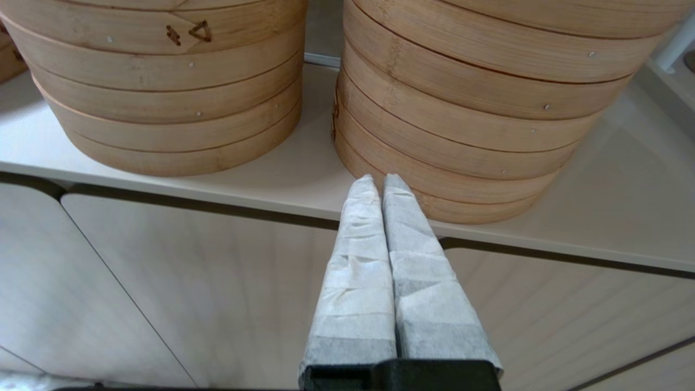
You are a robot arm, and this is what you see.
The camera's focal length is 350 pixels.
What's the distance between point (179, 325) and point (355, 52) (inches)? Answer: In the real scene, point (179, 325) and point (355, 52) are separated by 23.5 inches, point to point.
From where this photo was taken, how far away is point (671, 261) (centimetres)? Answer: Point (671, 261) sits 39.4 centimetres from the camera.
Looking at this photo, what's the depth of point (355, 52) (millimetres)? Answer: The camera is separated from point (355, 52) by 317 millimetres.
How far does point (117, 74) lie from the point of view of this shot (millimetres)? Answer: The camera is separated from point (117, 74) by 284 millimetres.
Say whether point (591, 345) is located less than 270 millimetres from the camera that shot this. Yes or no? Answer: no
